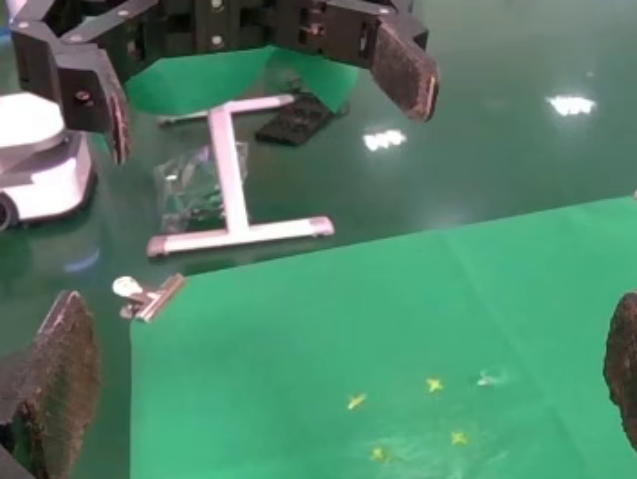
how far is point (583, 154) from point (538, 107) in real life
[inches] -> 12.4 inches
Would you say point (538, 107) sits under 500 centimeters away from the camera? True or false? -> true
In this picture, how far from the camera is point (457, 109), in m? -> 2.563 meters
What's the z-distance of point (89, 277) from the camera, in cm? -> 219.4 centimeters
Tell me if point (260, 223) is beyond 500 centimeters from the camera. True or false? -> false
